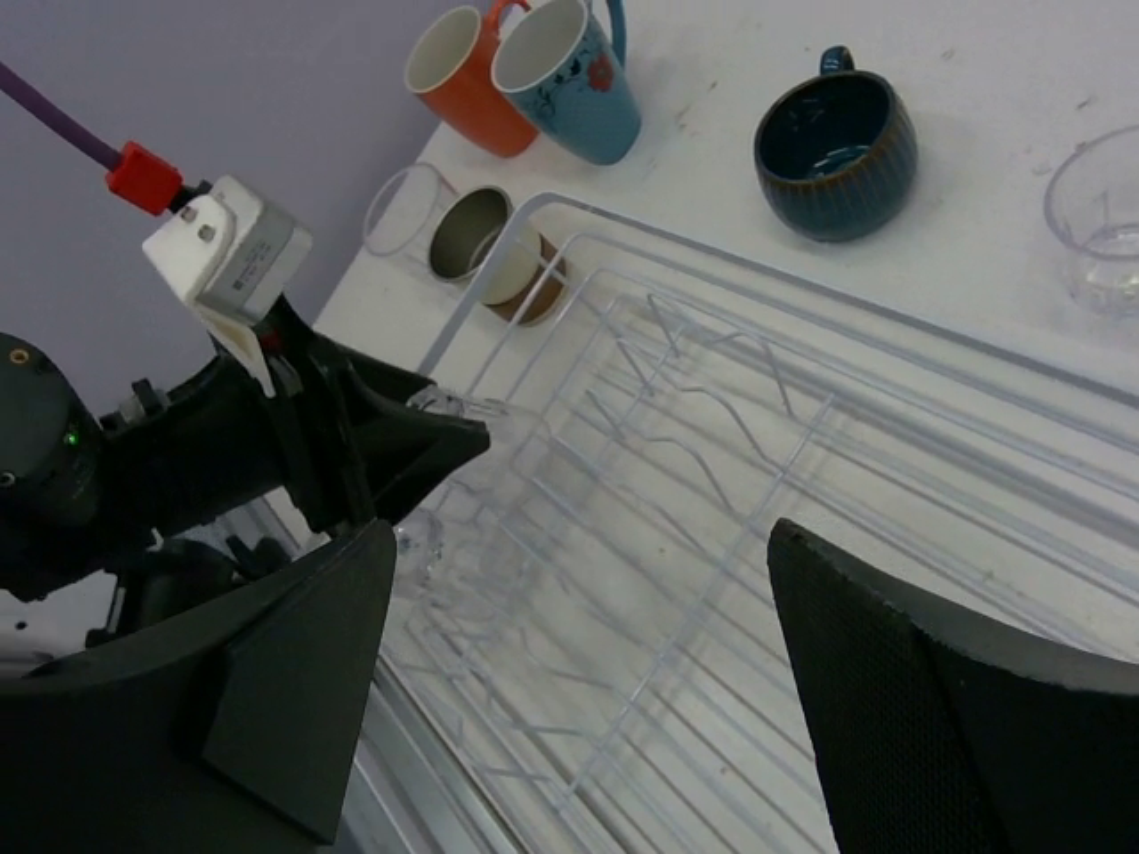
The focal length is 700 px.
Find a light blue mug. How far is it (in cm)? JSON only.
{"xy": [556, 70], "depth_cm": 46.2}
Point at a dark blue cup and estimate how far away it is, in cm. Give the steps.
Location: (837, 141)
Endpoints: (780, 98), (897, 212)
Size in pixels = sqrt((897 - 780)**2 + (212 - 98)**2) = 163 px
Physical size ~ 9.5 cm
Distance = focal length * physical size / size in pixels = 700 * 9.5 / 163 = 40.8 cm
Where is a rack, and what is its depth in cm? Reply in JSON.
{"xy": [591, 650], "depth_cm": 41.9}
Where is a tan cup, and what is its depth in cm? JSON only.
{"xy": [468, 230], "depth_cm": 52.8}
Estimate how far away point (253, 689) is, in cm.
8.7
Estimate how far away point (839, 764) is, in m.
0.108
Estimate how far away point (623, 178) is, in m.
0.539
